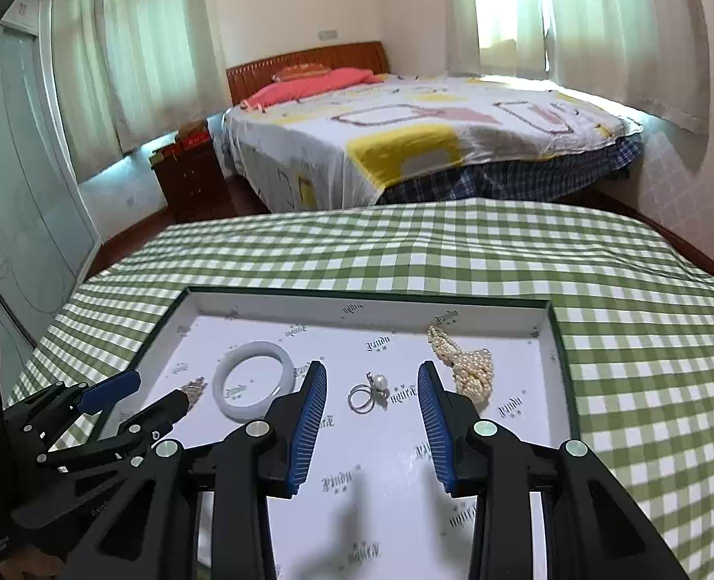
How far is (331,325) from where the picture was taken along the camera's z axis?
0.837ft

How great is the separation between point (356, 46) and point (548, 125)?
7.180ft

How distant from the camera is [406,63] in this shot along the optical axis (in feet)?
6.666

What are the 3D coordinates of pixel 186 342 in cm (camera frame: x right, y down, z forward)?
(-17.0, 5.1, 27.1)

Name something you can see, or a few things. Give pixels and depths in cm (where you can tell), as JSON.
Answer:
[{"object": "pearl ring", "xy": [370, 393]}, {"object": "tray", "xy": [373, 305], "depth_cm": 23.4}]

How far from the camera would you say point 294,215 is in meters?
0.483

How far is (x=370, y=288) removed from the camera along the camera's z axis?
0.283 metres

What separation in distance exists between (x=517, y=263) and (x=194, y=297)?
32.1 centimetres

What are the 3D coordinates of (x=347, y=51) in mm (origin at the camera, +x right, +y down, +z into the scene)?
(-111, -2011, 2036)

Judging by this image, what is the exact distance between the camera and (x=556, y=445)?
137 millimetres

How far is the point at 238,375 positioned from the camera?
23.2 cm

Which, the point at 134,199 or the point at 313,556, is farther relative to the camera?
the point at 134,199

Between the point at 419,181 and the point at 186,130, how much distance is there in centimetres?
193.6

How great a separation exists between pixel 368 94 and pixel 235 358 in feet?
3.911

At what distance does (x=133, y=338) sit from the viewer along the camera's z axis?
293mm

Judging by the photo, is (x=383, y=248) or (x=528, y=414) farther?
(x=383, y=248)

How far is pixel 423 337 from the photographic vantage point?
0.758ft

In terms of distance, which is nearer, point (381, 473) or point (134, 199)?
point (381, 473)
